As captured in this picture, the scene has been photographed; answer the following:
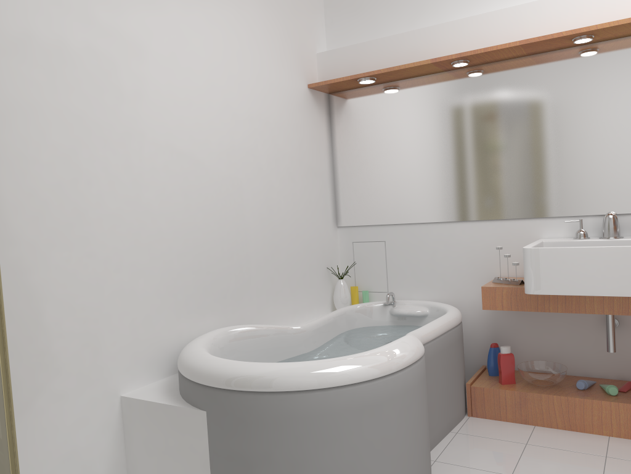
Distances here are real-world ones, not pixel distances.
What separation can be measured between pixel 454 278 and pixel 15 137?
2.43 meters

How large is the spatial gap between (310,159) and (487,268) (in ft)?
4.10

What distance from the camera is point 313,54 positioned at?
11.5 ft

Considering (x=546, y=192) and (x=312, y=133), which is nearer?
(x=546, y=192)

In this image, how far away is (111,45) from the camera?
7.10 ft

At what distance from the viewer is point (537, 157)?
3.00 meters

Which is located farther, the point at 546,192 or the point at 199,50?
the point at 546,192

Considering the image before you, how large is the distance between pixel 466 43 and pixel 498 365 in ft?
5.79

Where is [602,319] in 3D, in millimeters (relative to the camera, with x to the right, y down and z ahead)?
(1524, 437, 2902)

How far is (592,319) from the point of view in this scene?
2.93 m

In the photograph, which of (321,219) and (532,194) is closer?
(532,194)

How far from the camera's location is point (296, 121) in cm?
329

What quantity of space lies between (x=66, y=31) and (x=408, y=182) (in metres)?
2.08

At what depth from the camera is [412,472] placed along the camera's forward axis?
198cm

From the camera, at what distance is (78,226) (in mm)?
2014

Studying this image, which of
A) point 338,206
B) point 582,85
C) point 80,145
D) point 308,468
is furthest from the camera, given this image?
point 338,206

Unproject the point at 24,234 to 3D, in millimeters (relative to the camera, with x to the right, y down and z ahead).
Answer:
(-980, -7, 1839)

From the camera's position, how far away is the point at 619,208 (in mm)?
2813

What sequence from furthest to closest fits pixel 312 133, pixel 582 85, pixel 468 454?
pixel 312 133 > pixel 582 85 > pixel 468 454

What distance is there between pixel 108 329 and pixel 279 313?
1.14 m

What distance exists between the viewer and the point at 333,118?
3.63m

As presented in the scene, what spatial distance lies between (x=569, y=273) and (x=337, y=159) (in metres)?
1.69

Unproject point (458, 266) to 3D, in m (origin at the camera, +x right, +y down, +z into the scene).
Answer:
(0.86, 0.18, 3.28)
